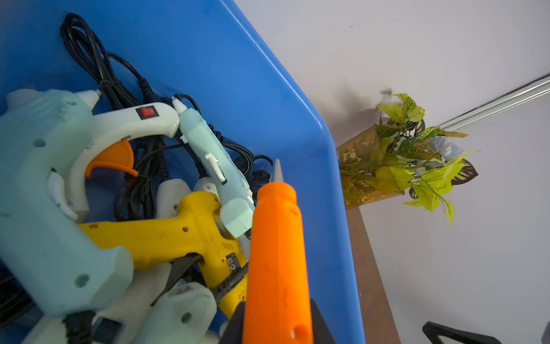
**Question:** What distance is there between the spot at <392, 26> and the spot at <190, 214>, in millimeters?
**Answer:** 372 millimeters.

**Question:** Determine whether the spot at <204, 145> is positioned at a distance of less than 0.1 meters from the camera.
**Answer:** No.

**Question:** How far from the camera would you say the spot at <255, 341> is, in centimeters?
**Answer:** 5.9 centimeters.

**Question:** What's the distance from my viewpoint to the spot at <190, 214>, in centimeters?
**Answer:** 15.4 centimeters.

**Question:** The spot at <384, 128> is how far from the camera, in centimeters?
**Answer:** 44.1 centimeters.

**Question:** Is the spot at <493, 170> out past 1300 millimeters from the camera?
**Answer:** No.

